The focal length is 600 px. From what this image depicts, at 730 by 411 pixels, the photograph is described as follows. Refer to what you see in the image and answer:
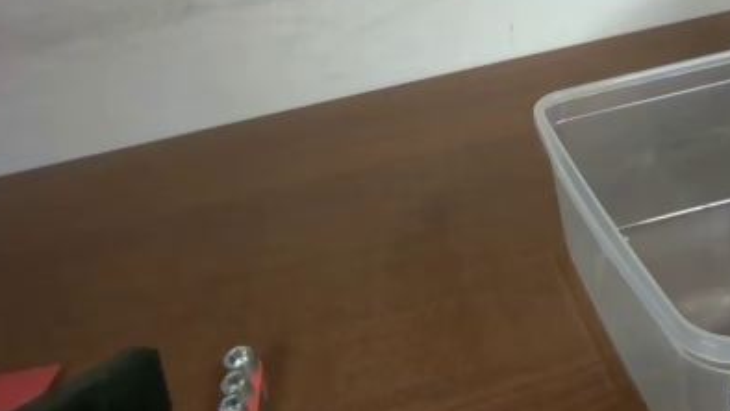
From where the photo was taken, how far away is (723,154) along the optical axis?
32.7 cm

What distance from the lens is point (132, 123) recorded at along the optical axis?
637 millimetres

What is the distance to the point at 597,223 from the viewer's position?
0.233m

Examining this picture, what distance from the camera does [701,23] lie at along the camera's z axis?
1.897 feet

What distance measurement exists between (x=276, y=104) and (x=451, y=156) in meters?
0.228

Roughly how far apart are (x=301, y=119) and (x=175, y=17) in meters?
0.148

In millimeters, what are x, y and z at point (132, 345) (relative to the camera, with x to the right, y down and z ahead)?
(-138, 84, 395)

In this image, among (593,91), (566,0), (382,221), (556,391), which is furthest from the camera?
(566,0)

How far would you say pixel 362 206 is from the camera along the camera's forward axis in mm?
455

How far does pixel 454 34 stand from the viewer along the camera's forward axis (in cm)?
59.5

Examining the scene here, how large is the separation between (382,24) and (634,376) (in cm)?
42.4

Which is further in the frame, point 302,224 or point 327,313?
point 302,224

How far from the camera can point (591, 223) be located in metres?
0.234

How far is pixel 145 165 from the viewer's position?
1.987 feet

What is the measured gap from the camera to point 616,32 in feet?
1.959

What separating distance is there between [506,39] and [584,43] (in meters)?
0.086

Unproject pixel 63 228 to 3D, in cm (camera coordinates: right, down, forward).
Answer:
(-24.5, 1.8, 54.0)

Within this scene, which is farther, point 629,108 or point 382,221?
point 382,221

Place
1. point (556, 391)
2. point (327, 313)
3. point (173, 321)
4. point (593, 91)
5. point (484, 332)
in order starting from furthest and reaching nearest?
point (173, 321) → point (327, 313) → point (484, 332) → point (593, 91) → point (556, 391)

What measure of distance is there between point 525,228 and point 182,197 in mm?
297

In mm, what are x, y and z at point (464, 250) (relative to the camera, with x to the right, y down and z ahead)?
(64, 29, 383)

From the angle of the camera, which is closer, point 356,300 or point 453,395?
point 453,395

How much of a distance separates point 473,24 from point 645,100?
1.029 feet
